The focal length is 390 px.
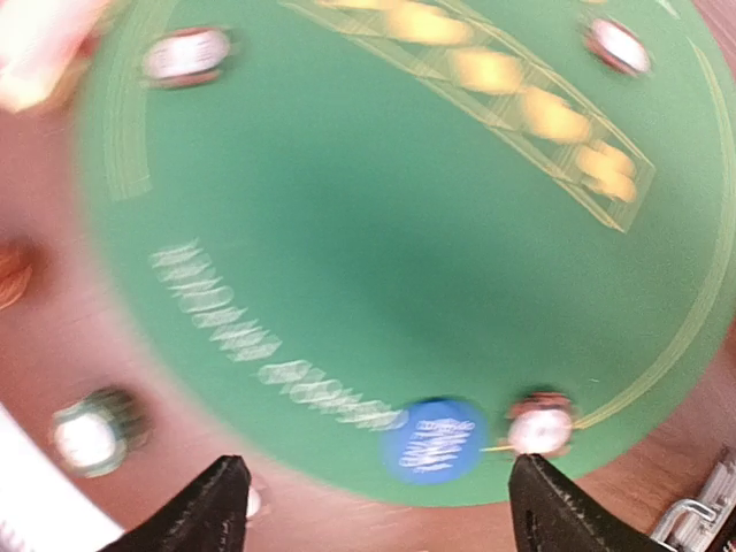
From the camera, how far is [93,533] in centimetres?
17.7

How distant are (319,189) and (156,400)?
143mm

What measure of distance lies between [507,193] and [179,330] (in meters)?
0.183

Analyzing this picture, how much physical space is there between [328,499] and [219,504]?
130 mm

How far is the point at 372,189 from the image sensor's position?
188mm

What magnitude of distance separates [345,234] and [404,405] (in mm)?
90

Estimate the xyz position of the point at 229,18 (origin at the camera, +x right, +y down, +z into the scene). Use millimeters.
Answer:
(-83, -147, 182)

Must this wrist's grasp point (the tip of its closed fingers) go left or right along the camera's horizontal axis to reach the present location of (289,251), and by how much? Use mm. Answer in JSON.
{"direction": "left", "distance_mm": 42}

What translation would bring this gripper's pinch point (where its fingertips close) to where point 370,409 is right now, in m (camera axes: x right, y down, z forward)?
(-0.003, 0.014, 0.095)

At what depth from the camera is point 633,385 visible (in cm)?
19.8

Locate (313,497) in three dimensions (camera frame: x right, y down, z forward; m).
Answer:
(-0.033, 0.122, 0.187)

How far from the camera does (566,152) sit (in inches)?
7.66

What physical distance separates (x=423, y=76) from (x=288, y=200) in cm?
9.8

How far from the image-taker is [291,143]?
0.185m

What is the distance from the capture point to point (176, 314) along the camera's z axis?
18.1 centimetres

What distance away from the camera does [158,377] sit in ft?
0.598

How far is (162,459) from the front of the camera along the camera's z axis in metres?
0.182

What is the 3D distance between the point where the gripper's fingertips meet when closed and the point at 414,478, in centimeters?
10.9

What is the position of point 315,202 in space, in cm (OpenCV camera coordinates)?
(-2.8, -3.4, 18.6)

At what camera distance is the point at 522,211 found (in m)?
0.193

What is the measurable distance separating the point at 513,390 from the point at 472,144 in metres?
0.131

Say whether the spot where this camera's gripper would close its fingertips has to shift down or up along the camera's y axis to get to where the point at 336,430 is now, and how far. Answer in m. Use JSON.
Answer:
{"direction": "down", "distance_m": 0.025}
